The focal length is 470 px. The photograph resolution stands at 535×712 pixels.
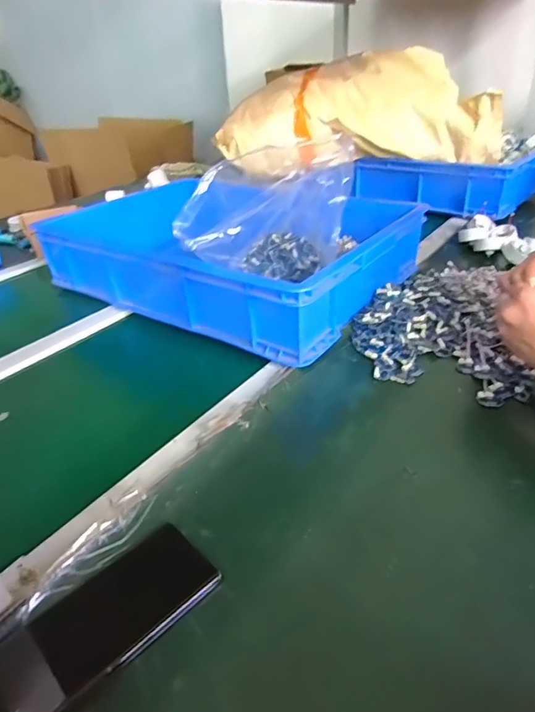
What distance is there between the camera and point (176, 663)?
0.333 meters

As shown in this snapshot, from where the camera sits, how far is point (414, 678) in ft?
1.090

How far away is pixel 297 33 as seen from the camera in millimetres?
1873

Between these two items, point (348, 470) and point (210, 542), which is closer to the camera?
point (210, 542)

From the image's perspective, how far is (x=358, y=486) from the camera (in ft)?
1.551

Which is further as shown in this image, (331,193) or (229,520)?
(331,193)

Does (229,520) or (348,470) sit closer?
(229,520)

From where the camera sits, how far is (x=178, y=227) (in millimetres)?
608

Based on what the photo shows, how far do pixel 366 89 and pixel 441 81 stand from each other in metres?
0.179

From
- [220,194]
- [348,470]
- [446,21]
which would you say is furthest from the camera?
[446,21]

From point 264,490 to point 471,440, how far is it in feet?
0.773

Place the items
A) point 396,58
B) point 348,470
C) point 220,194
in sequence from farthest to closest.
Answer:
point 396,58 > point 220,194 > point 348,470

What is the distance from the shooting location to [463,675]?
1.071 ft

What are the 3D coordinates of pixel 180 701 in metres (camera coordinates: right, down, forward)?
(-0.059, 0.232, 0.314)

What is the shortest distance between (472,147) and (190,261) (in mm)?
870

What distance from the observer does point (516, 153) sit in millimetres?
1256

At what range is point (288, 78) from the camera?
1.180 m

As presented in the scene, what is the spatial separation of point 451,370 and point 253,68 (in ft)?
6.858

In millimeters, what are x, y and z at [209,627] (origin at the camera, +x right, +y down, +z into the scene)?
(-44, 206, 354)

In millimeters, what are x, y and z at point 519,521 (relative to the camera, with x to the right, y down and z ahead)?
(232, 152, 430)

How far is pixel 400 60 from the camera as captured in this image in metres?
1.150

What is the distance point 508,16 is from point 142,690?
1.727 metres

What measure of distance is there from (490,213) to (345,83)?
0.465 m
